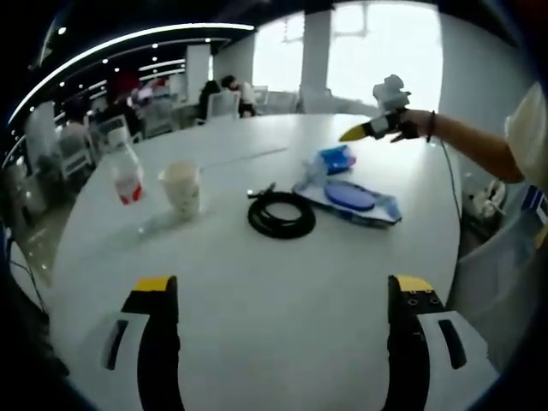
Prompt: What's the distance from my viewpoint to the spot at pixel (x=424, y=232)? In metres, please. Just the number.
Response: 0.276

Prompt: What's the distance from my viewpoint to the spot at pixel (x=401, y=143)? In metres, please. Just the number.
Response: 0.890

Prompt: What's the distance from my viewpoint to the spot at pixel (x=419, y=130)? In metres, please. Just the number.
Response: 0.257

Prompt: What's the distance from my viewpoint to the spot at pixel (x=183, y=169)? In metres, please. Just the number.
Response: 0.279

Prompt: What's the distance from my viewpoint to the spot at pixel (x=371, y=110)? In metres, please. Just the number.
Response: 1.955

